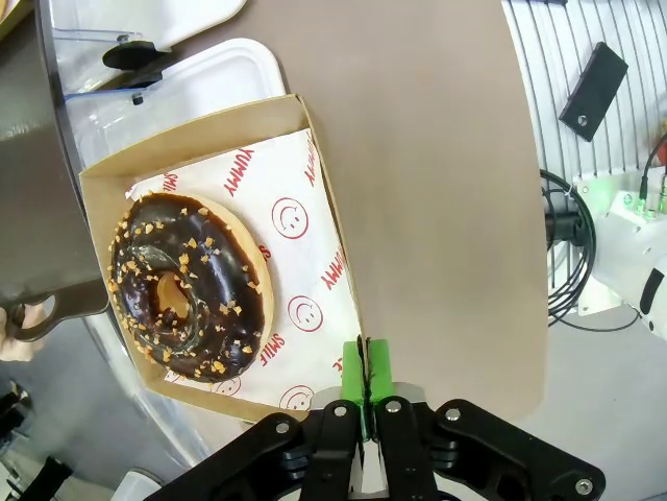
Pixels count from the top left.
- Which is farther from the spot the photo was taken from, point (330, 481) or point (650, 179)? Use a full sentence.
- Out of point (330, 481) and point (650, 179), the one further from the camera is point (650, 179).
- Which of these is closer to the viewer: point (501, 306) or point (334, 89)? Use a full sentence.
- Between point (501, 306) and point (334, 89), the one closer to the camera is point (334, 89).
- camera to point (91, 102) distance pls
Measure in metres. Use a full sentence.
- The distance between the lens and point (91, 102) is 0.376 m.
- Could you estimate how far point (369, 106) is from the camera? Measure in metres. Use a full sentence.
- The z-distance from the camera to point (369, 106) is 0.363 m.
- depth from camera for point (496, 480)
Measure in metres. Use a full sentence.
- Point (496, 480) lies at roughly 0.082 m from the camera.
